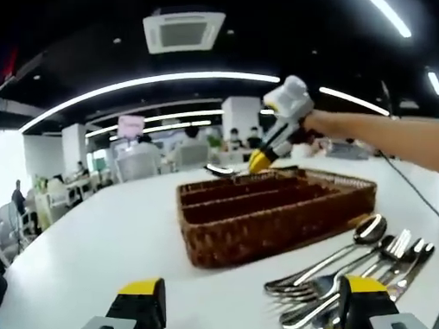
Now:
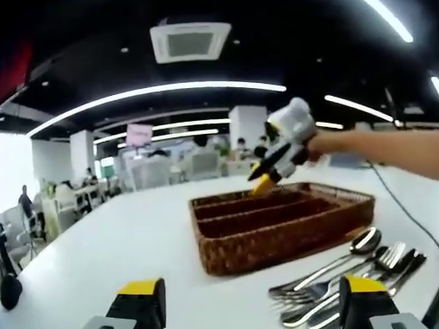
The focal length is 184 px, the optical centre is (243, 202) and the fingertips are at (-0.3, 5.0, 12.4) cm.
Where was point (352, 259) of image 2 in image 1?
[356, 249]
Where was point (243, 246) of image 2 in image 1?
[233, 234]
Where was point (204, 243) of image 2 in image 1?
[188, 229]
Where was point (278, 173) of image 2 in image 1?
[274, 152]
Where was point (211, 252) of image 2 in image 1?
[196, 241]
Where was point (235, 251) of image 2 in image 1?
[224, 240]
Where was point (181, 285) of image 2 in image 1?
[169, 280]
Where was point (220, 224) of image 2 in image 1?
[208, 209]
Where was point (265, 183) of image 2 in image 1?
[261, 161]
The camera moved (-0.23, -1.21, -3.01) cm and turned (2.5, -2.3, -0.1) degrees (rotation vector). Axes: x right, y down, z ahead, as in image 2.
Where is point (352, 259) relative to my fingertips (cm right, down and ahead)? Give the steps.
Match in image 1: (356, 249)
Lens distortion: large, but it has little effect on this depth
With the camera's turn undone = (356, 249) rotated by (-2.5, 2.3, 0.1) degrees = (368, 259)
Disparity in x = 368 - 352 = 16 px
Pixels from centre = 368 - 243 = 125 px
Depth = (focal length * move right - pixels from centre * move ahead) / disparity = (184 * (-0.23) - 125 * (-3.01)) / 16 = (-42.32 - (-376.25)) / 16 = 333.93 / 16 = 20.9 cm
Right of the camera ~ 14.7 cm
Down from the camera ~ 7.7 cm
Offset = (right, down, depth) - fingertips = (14.7, 7.7, 20.9) - (-0.3, 5.0, 12.4) = (15.0, 2.7, 8.5) cm
If I closed now, would that point be between the fingertips? no
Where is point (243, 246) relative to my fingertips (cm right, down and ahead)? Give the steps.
Match in image 1: (233, 234)
Lens distortion: small
With the camera's turn undone = (233, 234) rotated by (-2.5, 2.3, 0.1) degrees = (240, 242)
Disparity in y = 242 - 246 = -4 px, too small to triangulate
Depth by eye ~ 21.9 cm
Right of the camera = (x - centre x) * depth / focal length = (243 - 243) * 21.9 / 184 = 0.0 cm
Down from the camera = (y - centre y) * depth / focal length = (246 - 202) * 21.9 / 184 = 5.2 cm
Offset = (right, down, depth) - fingertips = (0.0, 5.2, 21.9) - (-0.3, 5.0, 12.4) = (0.3, 0.2, 9.5) cm
If I closed now, would that point be between the fingertips? no
